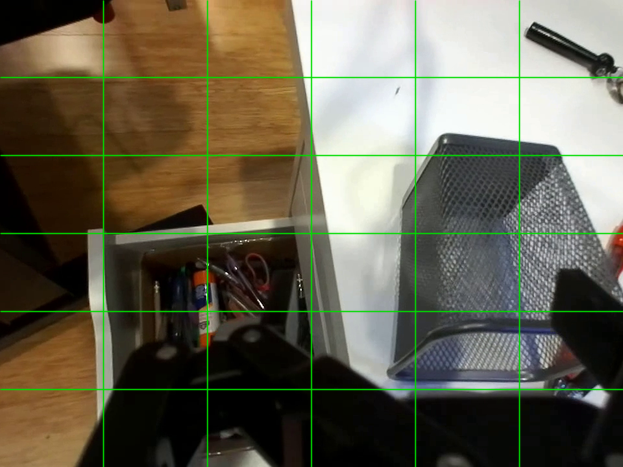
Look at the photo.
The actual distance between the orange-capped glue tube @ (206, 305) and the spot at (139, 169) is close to 610 millimetres.
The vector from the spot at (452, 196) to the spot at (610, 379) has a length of 128 millimetres.
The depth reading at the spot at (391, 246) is 299 millimetres.
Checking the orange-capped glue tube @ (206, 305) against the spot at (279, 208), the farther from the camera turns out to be the spot at (279, 208).
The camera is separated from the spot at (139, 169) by 1102 millimetres.
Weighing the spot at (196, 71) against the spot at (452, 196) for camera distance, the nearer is the spot at (452, 196).
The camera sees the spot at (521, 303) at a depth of 207 millimetres.
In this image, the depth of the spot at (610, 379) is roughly 124 millimetres.
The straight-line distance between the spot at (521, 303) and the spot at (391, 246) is 104 millimetres.
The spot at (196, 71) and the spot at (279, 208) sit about 417 millimetres from each other.
